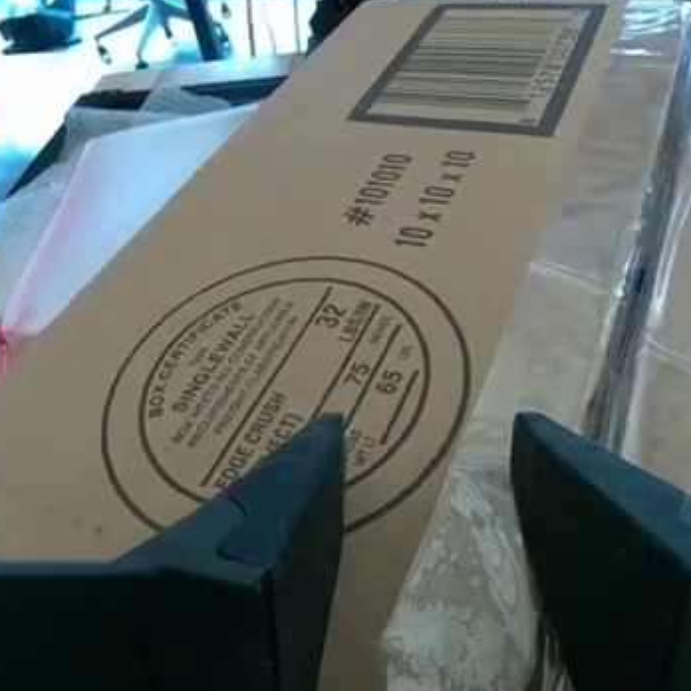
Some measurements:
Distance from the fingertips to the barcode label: sixteen centimetres.
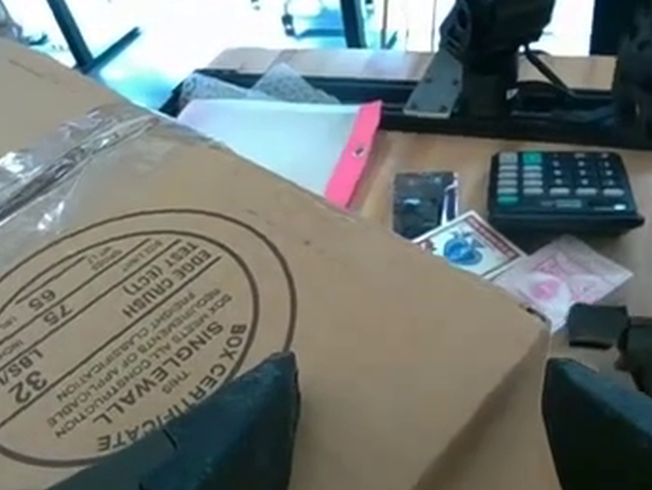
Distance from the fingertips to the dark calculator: forty-four centimetres.
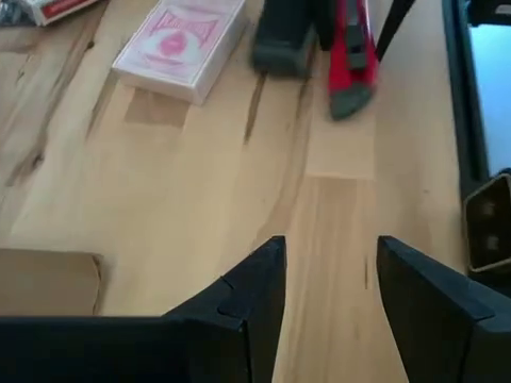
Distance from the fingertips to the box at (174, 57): twenty-one centimetres.
